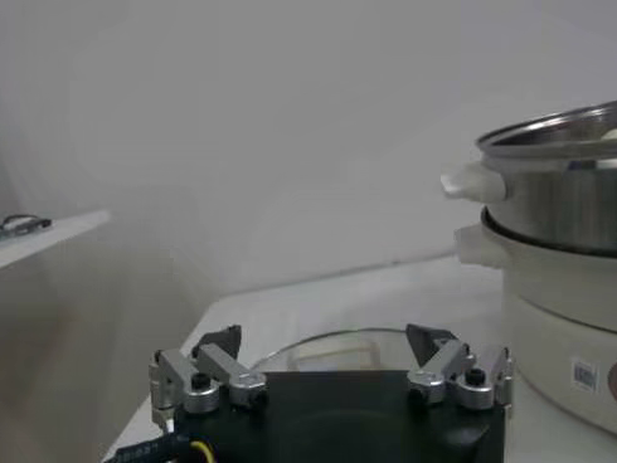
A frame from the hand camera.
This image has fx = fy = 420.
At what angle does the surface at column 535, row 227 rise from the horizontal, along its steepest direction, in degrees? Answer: 90
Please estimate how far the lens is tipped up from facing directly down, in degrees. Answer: 76
